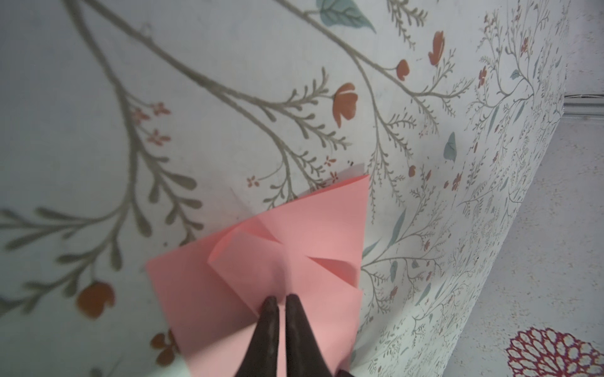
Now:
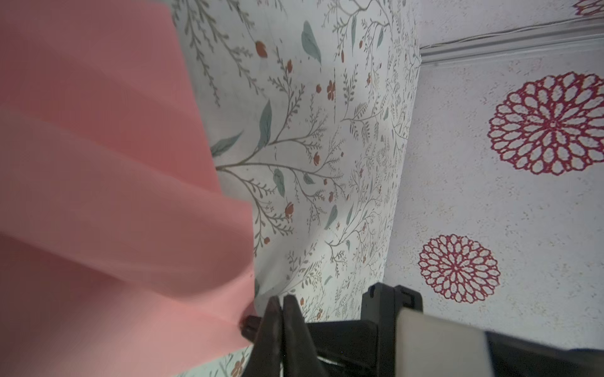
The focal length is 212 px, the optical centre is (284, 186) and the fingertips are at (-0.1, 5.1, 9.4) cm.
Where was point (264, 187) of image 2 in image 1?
[382, 277]
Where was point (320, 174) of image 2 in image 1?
[426, 258]
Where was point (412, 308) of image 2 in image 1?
out of view
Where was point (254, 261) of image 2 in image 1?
[358, 336]
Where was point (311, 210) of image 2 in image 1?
[409, 290]
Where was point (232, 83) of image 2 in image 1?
[385, 204]
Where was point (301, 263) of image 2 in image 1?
[388, 336]
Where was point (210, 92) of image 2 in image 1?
[370, 216]
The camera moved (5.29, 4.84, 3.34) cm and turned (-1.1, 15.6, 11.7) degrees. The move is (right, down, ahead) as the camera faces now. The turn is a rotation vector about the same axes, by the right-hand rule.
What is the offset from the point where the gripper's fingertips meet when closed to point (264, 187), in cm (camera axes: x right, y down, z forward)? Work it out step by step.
Match in image 1: (382, 277)
Lens distortion: small
With the camera's turn undone = (382, 277) rotated by (1.1, -15.6, -11.7) degrees = (332, 250)
Disparity in x = 332 - 264 = 68 px
Pixels from centre = 332 - 284 = 48 px
Depth = (focal length * move right - pixels from centre * move ahead) / disparity = (212 * 5.29 - 48 * 3.34) / 68 = (1121.48 - 160.32) / 68 = 961.16 / 68 = 14.1 cm
Right of the camera = (x - centre x) * depth / focal length = (264 - 284) * 14.1 / 212 = -1.3 cm
Down from the camera = (y - centre y) * depth / focal length = (187 - 186) * 14.1 / 212 = 0.1 cm
From the fingertips = (right, down, depth) - fingertips = (-1.3, 0.1, 14.1) - (-0.1, 5.1, 9.4) = (-1.2, -5.0, 4.7) cm
Is that point where the fingertips would close? no
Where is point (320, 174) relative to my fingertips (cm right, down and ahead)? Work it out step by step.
Match in image 1: (426, 258)
Lens distortion: small, but non-square pixels can throw off triangulation
Depth by eye: about 20.3 cm
Right of the camera = (x - centre x) * depth / focal length = (320 - 284) * 20.3 / 212 = 3.4 cm
Down from the camera = (y - centre y) * depth / focal length = (174 - 186) * 20.3 / 212 = -1.1 cm
From the fingertips = (right, down, depth) - fingertips = (3.4, -1.1, 20.3) - (-0.1, 5.1, 9.4) = (3.5, -6.2, 10.9) cm
Is that point where the fingertips would close? no
